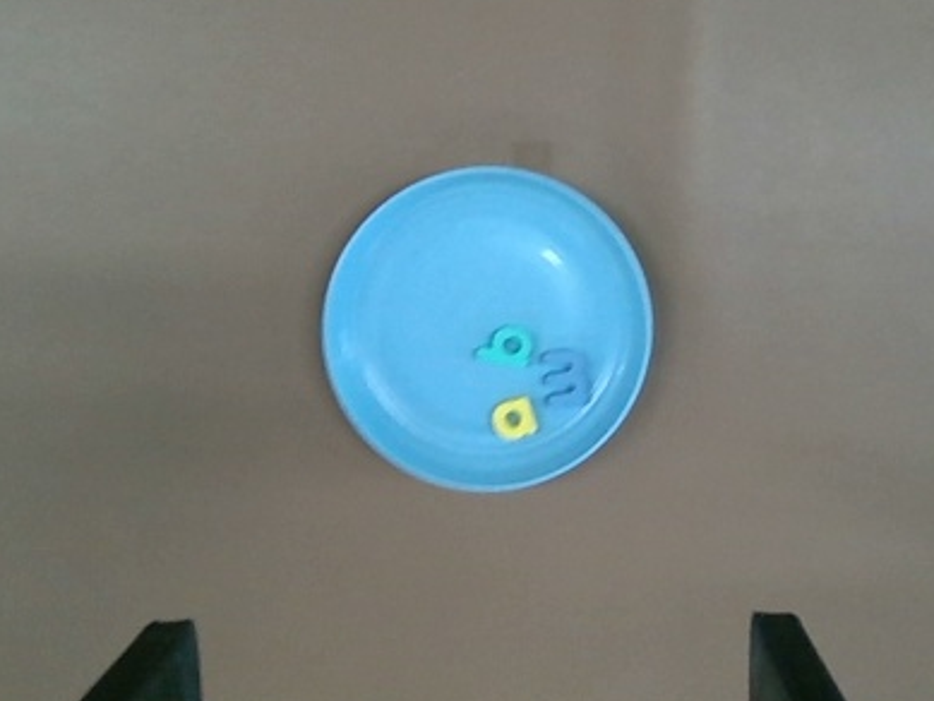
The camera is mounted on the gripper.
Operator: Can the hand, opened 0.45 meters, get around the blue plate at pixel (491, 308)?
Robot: Yes
